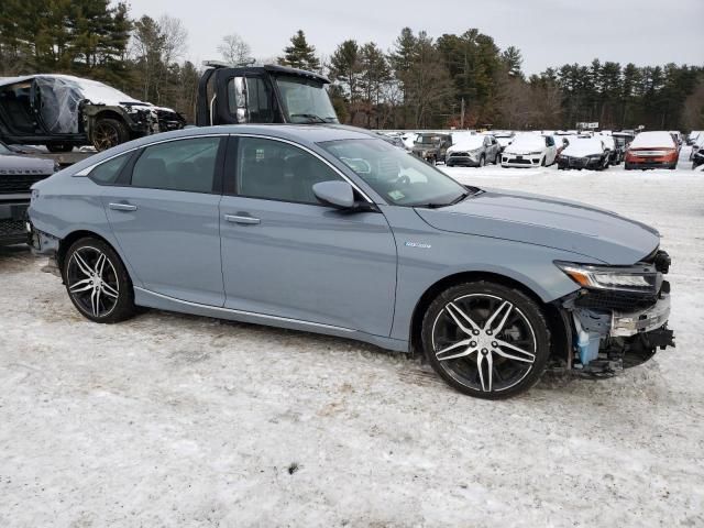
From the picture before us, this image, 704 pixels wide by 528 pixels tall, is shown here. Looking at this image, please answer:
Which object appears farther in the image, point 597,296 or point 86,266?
point 86,266

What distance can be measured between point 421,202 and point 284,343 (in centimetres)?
141

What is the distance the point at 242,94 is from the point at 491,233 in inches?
240

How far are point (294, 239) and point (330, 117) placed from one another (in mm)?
5826

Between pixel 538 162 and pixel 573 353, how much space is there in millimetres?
21534

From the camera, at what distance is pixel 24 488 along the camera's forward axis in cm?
246

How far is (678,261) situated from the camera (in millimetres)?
6598

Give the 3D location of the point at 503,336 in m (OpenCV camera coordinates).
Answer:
(0.84, 0.40, 3.18)

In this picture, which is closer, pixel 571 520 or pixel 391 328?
pixel 571 520

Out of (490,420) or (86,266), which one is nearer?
(490,420)

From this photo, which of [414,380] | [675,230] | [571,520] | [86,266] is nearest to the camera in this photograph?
[571,520]

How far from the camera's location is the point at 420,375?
358 centimetres

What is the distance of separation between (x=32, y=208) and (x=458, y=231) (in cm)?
355

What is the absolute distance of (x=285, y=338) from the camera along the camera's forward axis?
4172mm

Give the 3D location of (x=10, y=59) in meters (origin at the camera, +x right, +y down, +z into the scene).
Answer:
(-28.39, -16.96, 47.34)

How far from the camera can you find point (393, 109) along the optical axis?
245 feet

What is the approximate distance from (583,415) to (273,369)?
186 cm

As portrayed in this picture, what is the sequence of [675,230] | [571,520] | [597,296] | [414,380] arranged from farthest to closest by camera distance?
1. [675,230]
2. [414,380]
3. [597,296]
4. [571,520]

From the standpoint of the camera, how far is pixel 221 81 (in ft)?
27.2

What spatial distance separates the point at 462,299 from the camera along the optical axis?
320 centimetres

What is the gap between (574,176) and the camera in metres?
19.4

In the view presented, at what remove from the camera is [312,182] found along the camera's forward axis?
11.9ft

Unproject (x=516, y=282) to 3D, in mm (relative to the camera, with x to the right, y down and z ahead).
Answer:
(899, 99, 3115)
